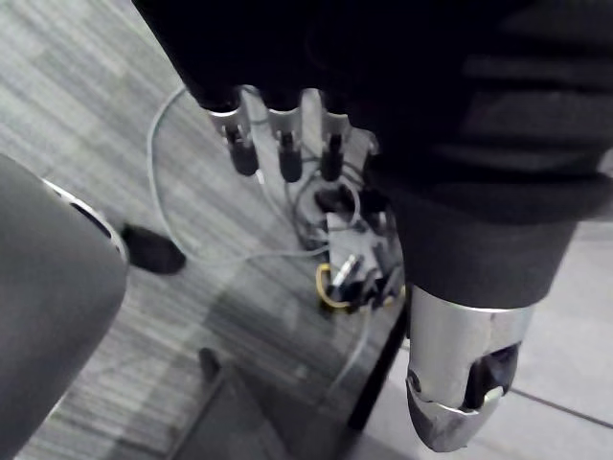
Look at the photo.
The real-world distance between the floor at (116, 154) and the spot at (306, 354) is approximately 57.9 cm.
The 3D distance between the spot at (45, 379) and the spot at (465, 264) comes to 22.5 cm.
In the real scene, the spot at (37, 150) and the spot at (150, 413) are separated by 49.4 cm, point to point.
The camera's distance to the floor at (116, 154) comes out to 52.4 cm.
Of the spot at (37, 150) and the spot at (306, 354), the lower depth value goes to the spot at (37, 150).
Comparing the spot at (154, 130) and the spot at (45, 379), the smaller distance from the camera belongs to the spot at (45, 379).
